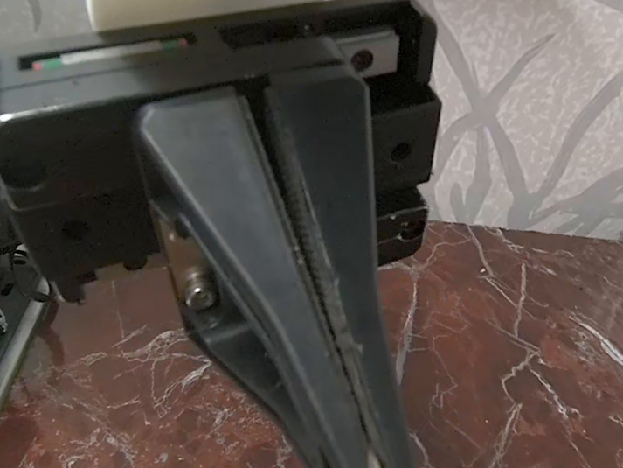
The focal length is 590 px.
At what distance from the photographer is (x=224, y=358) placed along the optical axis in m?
0.138

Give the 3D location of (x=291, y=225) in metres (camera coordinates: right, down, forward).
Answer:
(-0.003, -0.001, 0.112)

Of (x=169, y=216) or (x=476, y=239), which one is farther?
(x=476, y=239)

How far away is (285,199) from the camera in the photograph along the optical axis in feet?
0.392

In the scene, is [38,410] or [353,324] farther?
[38,410]

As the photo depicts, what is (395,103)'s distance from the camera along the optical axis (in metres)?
0.152

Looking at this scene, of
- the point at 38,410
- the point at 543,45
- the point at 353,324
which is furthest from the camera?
the point at 543,45

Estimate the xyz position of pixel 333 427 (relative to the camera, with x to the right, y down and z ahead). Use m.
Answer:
(0.004, 0.029, 0.096)

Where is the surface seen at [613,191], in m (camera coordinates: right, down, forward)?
(0.433, -0.056, 0.794)

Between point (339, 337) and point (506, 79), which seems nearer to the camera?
point (339, 337)

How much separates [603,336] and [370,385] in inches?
22.22

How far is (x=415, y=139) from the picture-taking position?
0.156 meters

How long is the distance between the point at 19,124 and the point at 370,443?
3.19 inches

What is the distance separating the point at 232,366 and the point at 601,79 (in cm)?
73.2

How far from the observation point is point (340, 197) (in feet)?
0.367

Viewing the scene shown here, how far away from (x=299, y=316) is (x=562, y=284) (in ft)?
2.026

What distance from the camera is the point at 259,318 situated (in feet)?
0.345

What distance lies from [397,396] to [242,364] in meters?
0.047

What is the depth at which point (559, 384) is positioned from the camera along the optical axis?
0.506 meters

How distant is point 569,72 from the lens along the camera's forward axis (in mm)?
712

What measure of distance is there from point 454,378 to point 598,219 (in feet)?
1.503

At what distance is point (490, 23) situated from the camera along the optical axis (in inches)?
26.84

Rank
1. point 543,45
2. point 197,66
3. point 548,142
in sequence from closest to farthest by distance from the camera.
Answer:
1. point 197,66
2. point 543,45
3. point 548,142
